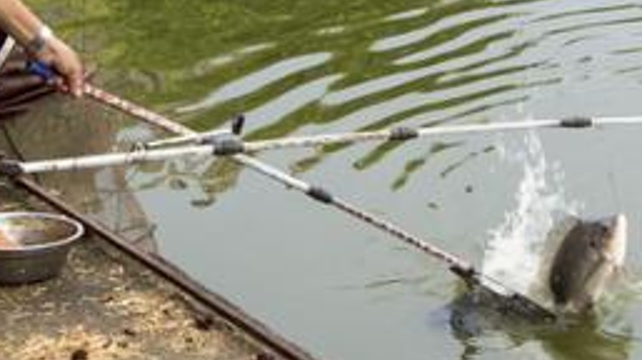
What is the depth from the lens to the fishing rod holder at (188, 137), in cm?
622.7
